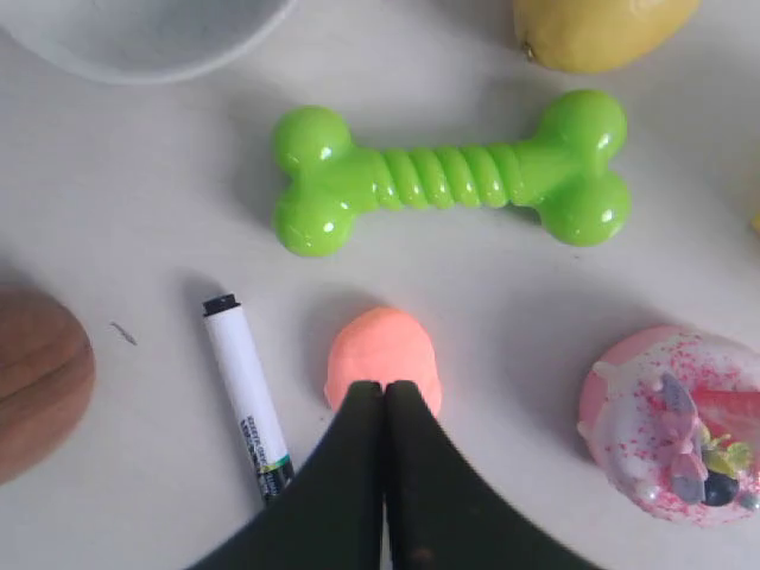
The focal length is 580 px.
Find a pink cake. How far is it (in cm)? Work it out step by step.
Position in the image: (669, 424)
Opposite edges: (669, 327), (669, 519)
Size in the image = 519 - 327 = 192 px
Real size ~ 6.5 cm
Distance = focal length * real size / size in the image = 580 * 6.5 / 192 = 19.6 cm
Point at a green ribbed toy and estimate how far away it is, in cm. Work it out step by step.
Position in the image: (552, 172)
Opposite edges: (293, 179), (607, 167)
Size in the image = sqrt((607 - 293)**2 + (179 - 167)**2) = 314 px
Real size ~ 11.4 cm
Distance = focal length * real size / size in the image = 580 * 11.4 / 314 = 21.1 cm
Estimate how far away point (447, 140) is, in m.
0.238
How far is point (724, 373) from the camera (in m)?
0.194
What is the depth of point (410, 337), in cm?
22.7
